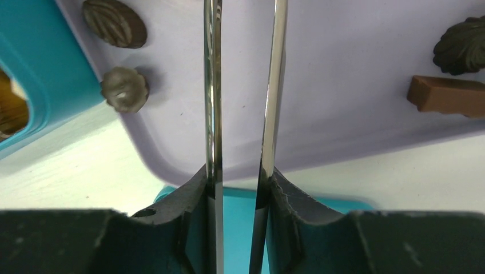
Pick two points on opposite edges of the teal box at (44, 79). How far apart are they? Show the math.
Physical size ≈ 4.5 cm
Opposite edges: (15, 79), (96, 79)
Apparent size = 96 - 15 = 81 px
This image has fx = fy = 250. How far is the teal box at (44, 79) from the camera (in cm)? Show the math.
Depth = focal length · physical size / apparent size = 250 · 4.5 / 81 = 13.9 cm
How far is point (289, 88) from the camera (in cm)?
15.6
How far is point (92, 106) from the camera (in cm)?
16.8
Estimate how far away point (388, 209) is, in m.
0.19
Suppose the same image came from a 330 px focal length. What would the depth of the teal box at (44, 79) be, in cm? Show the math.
Depth = focal length · physical size / apparent size = 330 · 4.5 / 81 = 18.3 cm
